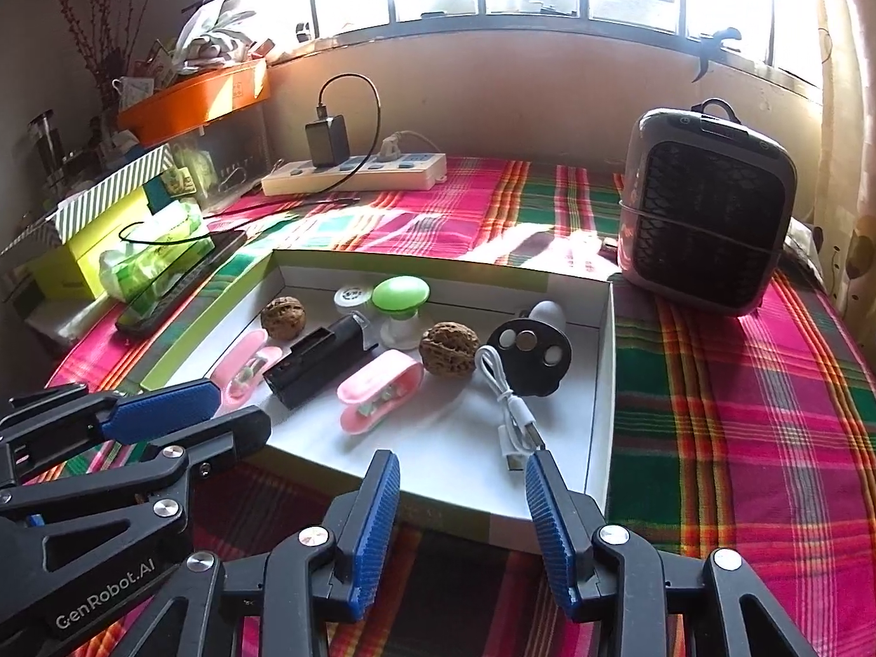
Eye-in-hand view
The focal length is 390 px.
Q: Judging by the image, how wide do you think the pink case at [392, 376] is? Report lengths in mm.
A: approx. 25 mm
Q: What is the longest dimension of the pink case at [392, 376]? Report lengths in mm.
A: approx. 47 mm
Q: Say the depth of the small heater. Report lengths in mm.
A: approx. 187 mm
